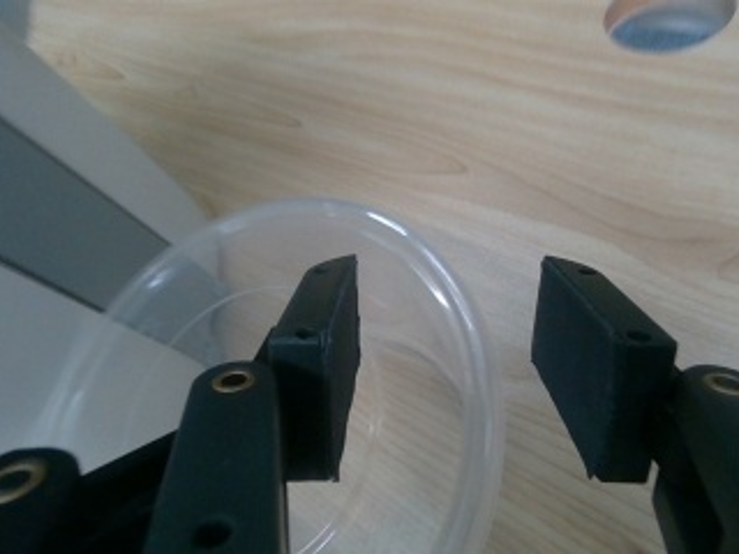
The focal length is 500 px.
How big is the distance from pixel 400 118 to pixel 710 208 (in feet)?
0.443

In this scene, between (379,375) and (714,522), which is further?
(379,375)

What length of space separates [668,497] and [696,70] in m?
0.187

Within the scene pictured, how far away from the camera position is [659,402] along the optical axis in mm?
71

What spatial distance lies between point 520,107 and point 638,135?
0.050 meters

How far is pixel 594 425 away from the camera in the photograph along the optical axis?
0.078 meters

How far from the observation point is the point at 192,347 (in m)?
0.198

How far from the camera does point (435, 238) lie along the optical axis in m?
0.199

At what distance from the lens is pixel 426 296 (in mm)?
187

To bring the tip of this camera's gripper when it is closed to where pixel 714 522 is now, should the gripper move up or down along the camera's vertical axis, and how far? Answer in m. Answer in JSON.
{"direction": "down", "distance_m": 0.024}

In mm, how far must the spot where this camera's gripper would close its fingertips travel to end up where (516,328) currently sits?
68

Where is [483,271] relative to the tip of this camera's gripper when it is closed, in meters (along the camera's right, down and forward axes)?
(0.027, -0.009, 0.072)

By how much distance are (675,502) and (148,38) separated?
1.373 feet

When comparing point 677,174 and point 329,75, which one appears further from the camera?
point 329,75

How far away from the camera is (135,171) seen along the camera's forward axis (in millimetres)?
191

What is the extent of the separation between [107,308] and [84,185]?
0.039 m

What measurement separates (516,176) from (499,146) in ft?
0.059

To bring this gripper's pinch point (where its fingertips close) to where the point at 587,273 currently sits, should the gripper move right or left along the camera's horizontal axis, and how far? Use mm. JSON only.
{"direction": "right", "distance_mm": 26}

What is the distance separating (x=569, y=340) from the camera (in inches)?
3.40

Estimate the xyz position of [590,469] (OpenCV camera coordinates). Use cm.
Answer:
(3.6, 3.1, 7.9)

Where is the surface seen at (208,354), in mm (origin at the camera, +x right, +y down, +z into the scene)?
(-64, 31, 205)

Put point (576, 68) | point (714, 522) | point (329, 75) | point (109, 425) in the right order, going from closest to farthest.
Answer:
point (714, 522)
point (109, 425)
point (576, 68)
point (329, 75)

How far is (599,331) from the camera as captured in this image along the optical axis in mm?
76

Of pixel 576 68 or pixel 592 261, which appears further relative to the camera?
pixel 576 68

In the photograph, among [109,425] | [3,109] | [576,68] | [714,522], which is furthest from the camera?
[576,68]

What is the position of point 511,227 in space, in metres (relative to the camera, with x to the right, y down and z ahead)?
(0.054, -0.019, 0.188)

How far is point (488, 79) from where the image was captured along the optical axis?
228mm
